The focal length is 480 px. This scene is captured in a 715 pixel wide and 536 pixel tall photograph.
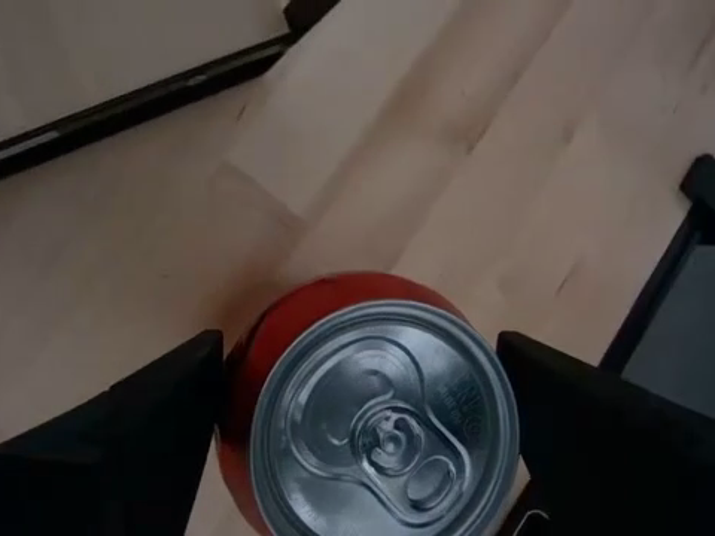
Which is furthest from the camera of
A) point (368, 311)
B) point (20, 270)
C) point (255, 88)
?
point (255, 88)

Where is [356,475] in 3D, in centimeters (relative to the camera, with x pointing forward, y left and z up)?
(9.3, 0.0, -4.0)

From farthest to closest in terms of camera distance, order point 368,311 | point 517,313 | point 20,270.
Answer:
1. point 517,313
2. point 20,270
3. point 368,311

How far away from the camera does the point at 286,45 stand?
199 mm

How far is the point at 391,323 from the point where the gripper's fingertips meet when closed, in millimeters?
18

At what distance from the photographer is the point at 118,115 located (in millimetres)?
171

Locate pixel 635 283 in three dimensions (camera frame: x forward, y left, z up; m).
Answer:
(0.301, -0.165, -0.009)

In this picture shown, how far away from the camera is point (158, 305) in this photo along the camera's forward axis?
0.613 feet

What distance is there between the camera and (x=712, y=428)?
6.8 cm

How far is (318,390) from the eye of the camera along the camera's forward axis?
0.091m

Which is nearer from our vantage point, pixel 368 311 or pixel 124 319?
pixel 368 311

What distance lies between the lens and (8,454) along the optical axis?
0.039m

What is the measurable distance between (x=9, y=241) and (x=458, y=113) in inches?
7.84

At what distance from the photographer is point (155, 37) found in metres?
0.170

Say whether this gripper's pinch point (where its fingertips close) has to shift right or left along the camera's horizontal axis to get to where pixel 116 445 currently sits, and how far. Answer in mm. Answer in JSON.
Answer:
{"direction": "left", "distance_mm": 31}

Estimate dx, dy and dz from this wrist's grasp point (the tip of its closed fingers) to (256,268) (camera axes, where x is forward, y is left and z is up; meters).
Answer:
(0.093, 0.044, 0.020)

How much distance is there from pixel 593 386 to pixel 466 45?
20.1cm

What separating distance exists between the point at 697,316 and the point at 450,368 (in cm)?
187.4

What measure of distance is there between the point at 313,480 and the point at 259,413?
0.056ft

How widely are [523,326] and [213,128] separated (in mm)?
188

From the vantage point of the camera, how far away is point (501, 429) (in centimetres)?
10.0

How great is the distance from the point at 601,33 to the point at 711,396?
1.865m

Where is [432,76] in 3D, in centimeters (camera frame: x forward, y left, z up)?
(23.0, -3.5, 9.0)

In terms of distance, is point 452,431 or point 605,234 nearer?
point 452,431

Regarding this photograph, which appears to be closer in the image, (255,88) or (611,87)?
(255,88)

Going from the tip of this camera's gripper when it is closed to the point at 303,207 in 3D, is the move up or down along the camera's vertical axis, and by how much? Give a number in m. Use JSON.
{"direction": "up", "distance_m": 0.046}

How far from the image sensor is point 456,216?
0.243 meters
